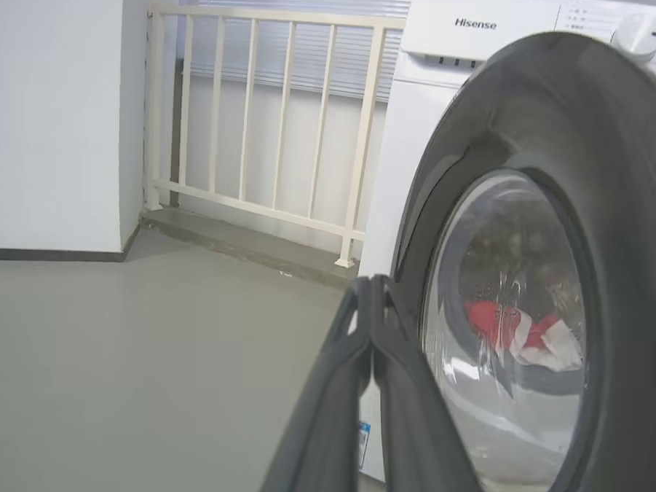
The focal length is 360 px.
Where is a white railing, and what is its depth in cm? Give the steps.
Location: (296, 17)
Endpoints: (265, 216), (277, 10)
Span in pixels = sqrt((277 - 265)**2 + (216 - 10)**2) = 206 px
Real span ~ 71.5 cm
Depth = focal length * real span / span in pixels = 360 * 71.5 / 206 = 125.0 cm
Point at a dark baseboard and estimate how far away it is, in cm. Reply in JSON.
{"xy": [41, 254], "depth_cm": 121.9}
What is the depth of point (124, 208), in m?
1.282
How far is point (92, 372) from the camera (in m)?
0.778
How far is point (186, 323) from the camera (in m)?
1.010
